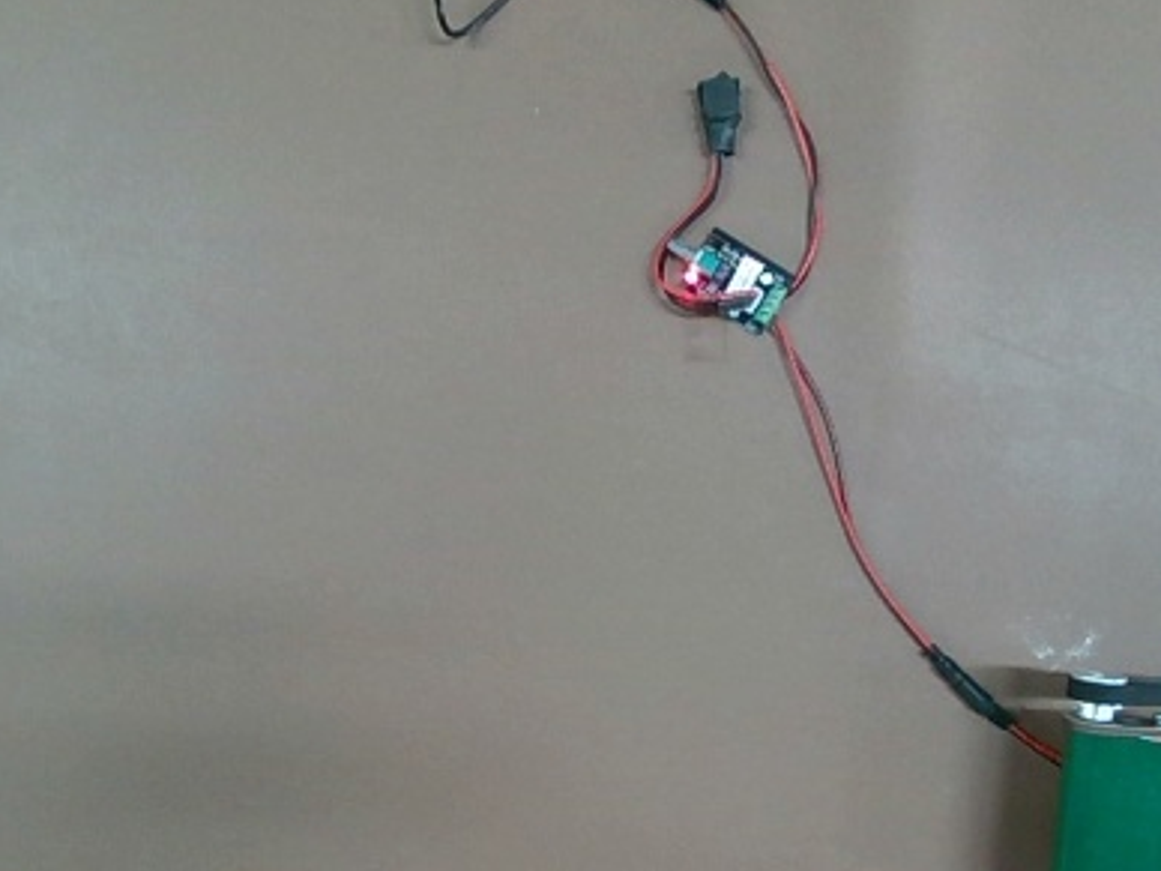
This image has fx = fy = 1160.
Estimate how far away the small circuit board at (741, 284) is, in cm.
59.2
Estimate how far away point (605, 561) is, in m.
0.61
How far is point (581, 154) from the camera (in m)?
0.59
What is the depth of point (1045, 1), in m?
0.58
